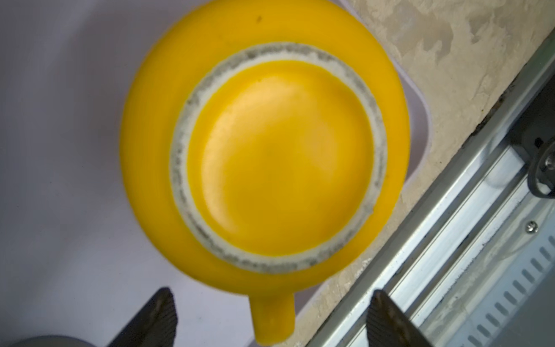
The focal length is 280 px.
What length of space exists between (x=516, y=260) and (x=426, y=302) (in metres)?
0.079

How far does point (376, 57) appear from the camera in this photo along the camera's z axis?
70 millimetres

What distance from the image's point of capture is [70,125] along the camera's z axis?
0.462 feet

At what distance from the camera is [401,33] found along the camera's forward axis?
0.540ft

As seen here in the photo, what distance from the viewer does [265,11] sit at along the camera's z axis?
0.060 m

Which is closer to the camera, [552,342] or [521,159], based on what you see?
[521,159]

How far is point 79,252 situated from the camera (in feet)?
0.520

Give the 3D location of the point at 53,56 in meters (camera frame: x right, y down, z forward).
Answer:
(-0.107, -0.053, 0.131)

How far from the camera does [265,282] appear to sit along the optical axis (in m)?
0.075

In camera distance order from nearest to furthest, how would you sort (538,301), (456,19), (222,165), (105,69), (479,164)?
(222,165), (105,69), (456,19), (479,164), (538,301)

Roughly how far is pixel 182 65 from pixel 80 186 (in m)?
0.126

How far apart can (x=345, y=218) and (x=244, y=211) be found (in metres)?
0.025

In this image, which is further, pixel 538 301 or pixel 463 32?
pixel 538 301

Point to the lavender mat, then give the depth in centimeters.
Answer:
(17, 7), 12.3 centimeters

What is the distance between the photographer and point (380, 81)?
0.228 ft

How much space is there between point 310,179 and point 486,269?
0.744 feet

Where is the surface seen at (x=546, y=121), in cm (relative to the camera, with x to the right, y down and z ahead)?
(18.6, -3.4, 19.4)

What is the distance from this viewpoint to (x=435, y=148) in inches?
7.47
